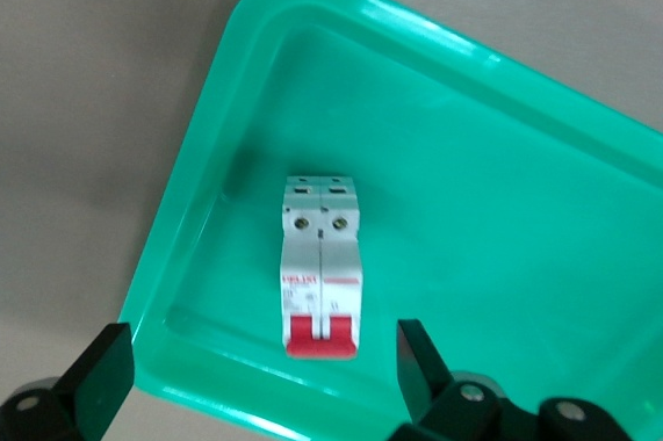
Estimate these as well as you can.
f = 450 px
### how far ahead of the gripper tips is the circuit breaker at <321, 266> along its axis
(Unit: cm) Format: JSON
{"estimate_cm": 2.9}

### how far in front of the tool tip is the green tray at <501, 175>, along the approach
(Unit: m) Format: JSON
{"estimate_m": 0.079}

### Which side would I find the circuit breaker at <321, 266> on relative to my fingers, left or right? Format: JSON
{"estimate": "right"}

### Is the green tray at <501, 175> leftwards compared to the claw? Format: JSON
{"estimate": false}

